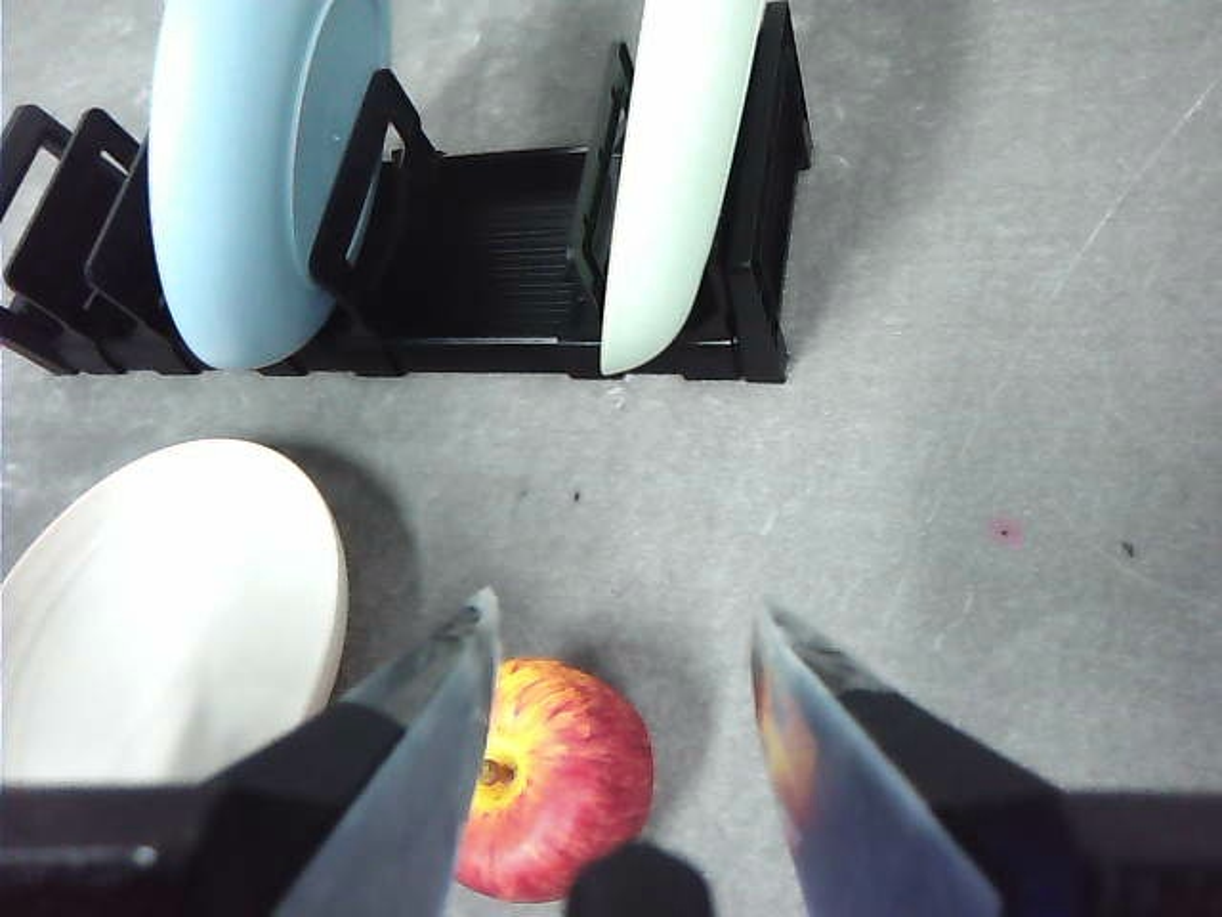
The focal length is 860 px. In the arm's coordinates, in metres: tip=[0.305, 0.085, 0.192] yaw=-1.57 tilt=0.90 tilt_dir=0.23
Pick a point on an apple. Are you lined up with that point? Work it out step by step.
Apple: at (566, 776)
Where the gripper would land if lowered vertically: (767, 787)
Offset right in the image ~ -0.049 m
Offset up in the image ~ -0.004 m
Image right, in the arm's axes = (cos(yaw), sin(yaw)) = (cos(-1.57), sin(-1.57)) = (0.001, -1.000)
Image up, in the arm's axes = (-sin(yaw), cos(yaw)) = (1.000, 0.001)
Move = offset right * image right + offset up * image up = -0.049 * (0.001, -1.000) + (-0.004) * (1.000, 0.001) = (-0.004, 0.049) m
Target = tip + move = (0.305, 0.085) + (-0.004, 0.049) = (0.301, 0.134) m
Length of the move = sqrt((-0.004)**2 + 0.049**2) = 0.049 m
Lined up (within 0.02 m)? 0.049 >= 0.02, so no
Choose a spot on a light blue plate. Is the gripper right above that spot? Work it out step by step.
Light blue plate: at (256, 172)
Where the gripper would land if lowered vertically: (767, 787)
Offset right in the image ~ -0.133 m
Offset up in the image ~ 0.168 m
Image right, in the arm's axes = (cos(yaw), sin(yaw)) = (cos(-1.57), sin(-1.57)) = (0.001, -1.000)
Image up, in the arm's axes = (-sin(yaw), cos(yaw)) = (1.000, 0.001)
Move = offset right * image right + offset up * image up = -0.133 * (0.001, -1.000) + 0.168 * (1.000, 0.001) = (0.168, 0.133) m
Target = tip + move = (0.305, 0.085) + (0.168, 0.133) = (0.473, 0.218) m
Length of the move = sqrt(0.168**2 + 0.133**2) = 0.214 m
Lined up (within 0.02 m)? 0.214 >= 0.02, so no
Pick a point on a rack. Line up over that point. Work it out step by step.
Rack: at (487, 247)
Where the gripper would land if lowered vertically: (767, 787)
Offset right in the image ~ -0.115 m
Offset up in the image ~ 0.243 m
Image right, in the arm's axes = (cos(yaw), sin(yaw)) = (cos(-1.57), sin(-1.57)) = (0.001, -1.000)
Image up, in the arm's axes = (-sin(yaw), cos(yaw)) = (1.000, 0.001)
Move = offset right * image right + offset up * image up = -0.115 * (0.001, -1.000) + 0.243 * (1.000, 0.001) = (0.243, 0.115) m
Target = tip + move = (0.305, 0.085) + (0.243, 0.115) = (0.548, 0.200) m
Length of the move = sqrt(0.243**2 + 0.115**2) = 0.269 m
Lined up already (within 0.02 m)? 0.269 >= 0.02, so no
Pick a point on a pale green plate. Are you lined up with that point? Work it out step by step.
Pale green plate: at (678, 172)
Where the gripper would land if lowered vertically: (767, 787)
Offset right in the image ~ 0.005 m (measured in the arm's xy plane; from this camera angle, the point appears left of the landing spot)
Offset up in the image ~ 0.125 m
Image right, in the arm's axes = (cos(yaw), sin(yaw)) = (cos(-1.57), sin(-1.57)) = (0.001, -1.000)
Image up, in the arm's axes = (-sin(yaw), cos(yaw)) = (1.000, 0.001)
Move = offset right * image right + offset up * image up = 0.005 * (0.001, -1.000) + 0.125 * (1.000, 0.001) = (0.125, -0.005) m
Target = tip + move = (0.305, 0.085) + (0.125, -0.005) = (0.430, 0.080) m
Length of the move = sqrt(0.125**2 + (-0.005)**2) = 0.125 m
Lined up (within 0.02 m)? 0.125 >= 0.02, so no
